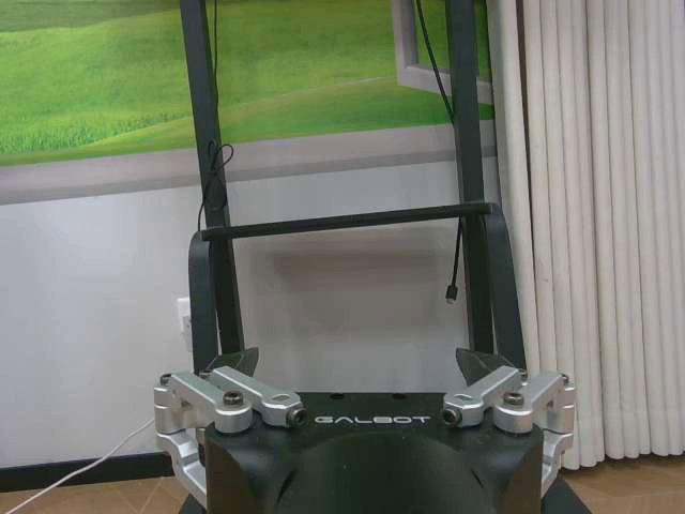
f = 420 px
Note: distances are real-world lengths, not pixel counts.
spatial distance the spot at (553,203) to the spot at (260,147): 63.3 centimeters
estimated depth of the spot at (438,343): 100.7 centimeters
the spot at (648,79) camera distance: 80.8 centimeters
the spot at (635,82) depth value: 80.9 centimeters
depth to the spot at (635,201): 83.0 centimeters
